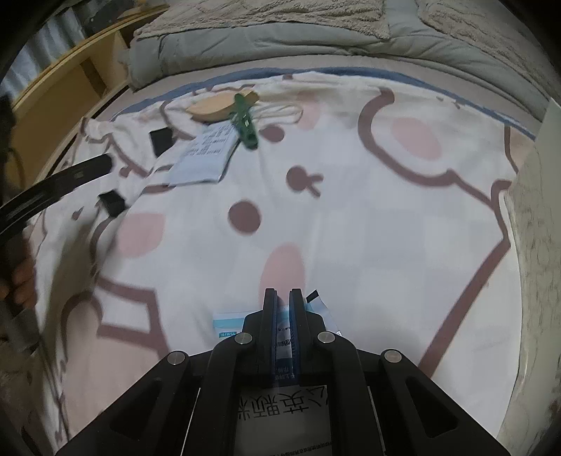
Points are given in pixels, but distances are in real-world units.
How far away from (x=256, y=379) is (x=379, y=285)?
0.075m

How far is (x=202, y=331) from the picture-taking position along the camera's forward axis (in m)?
0.107

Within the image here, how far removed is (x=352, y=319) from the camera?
0.097 meters

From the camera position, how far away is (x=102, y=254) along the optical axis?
15.0 centimetres

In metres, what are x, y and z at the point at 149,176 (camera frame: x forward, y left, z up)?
(0.186, 0.133, 0.067)

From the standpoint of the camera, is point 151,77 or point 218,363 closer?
point 218,363

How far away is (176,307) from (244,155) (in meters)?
0.123

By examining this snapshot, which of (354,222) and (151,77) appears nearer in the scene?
(354,222)

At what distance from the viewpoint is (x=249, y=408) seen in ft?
0.246

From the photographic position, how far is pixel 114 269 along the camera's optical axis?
13.9 cm

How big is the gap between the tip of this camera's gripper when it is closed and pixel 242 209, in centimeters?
6.4

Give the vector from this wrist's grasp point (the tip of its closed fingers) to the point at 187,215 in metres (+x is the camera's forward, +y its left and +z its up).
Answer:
(0.017, 0.068, 0.056)

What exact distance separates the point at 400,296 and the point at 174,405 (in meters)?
0.108

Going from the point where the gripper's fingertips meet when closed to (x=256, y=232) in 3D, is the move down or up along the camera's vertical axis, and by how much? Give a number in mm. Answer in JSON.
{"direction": "up", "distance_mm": 43}

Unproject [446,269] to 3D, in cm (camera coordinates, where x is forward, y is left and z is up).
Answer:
(9.6, -9.5, -1.5)

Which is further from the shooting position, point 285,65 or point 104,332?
point 285,65

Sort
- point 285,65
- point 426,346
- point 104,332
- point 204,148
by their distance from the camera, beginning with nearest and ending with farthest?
1. point 426,346
2. point 104,332
3. point 204,148
4. point 285,65

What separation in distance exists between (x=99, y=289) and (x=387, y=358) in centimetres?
20.3

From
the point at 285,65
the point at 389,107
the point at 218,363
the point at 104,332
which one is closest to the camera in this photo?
the point at 218,363

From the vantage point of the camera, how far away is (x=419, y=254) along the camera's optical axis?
0.340 feet

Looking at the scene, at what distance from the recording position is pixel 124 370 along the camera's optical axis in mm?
99

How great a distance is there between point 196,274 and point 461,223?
0.172m

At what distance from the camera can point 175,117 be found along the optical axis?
232mm

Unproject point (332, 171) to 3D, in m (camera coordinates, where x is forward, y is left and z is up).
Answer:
(0.139, -0.036, 0.048)

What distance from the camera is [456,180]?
0.383ft

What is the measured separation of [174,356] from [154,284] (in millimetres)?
79

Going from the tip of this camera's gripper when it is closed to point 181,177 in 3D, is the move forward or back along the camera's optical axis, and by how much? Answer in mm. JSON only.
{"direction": "forward", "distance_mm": 41}
